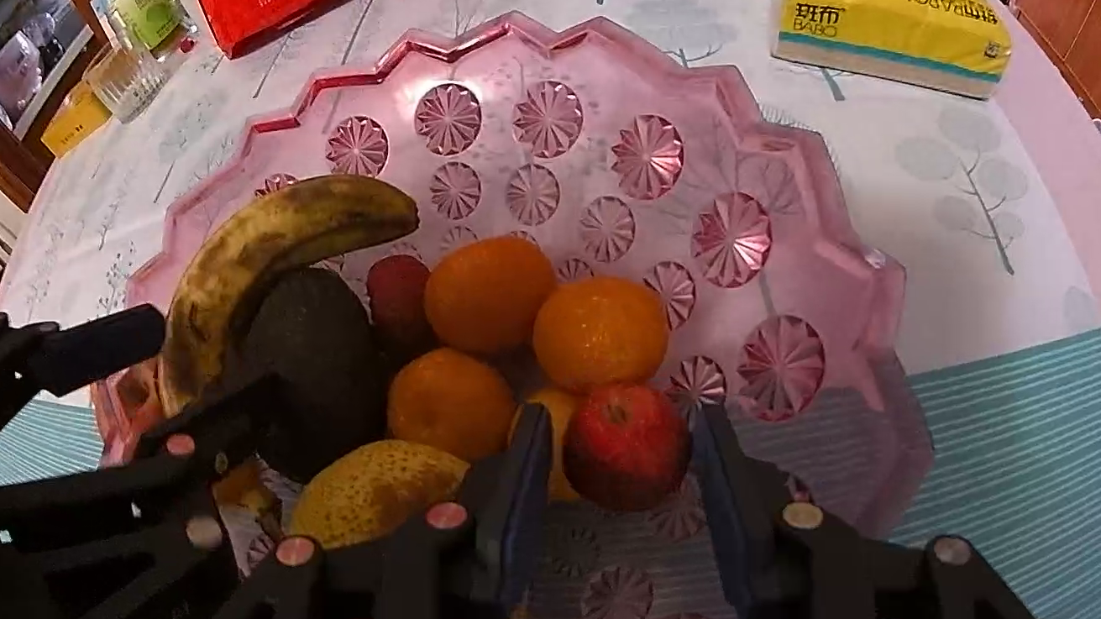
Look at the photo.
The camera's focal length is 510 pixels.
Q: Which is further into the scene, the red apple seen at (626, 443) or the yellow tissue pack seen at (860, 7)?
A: yellow tissue pack
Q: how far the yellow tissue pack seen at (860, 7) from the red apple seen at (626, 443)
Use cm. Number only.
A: 23
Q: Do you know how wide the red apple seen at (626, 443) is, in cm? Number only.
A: 3
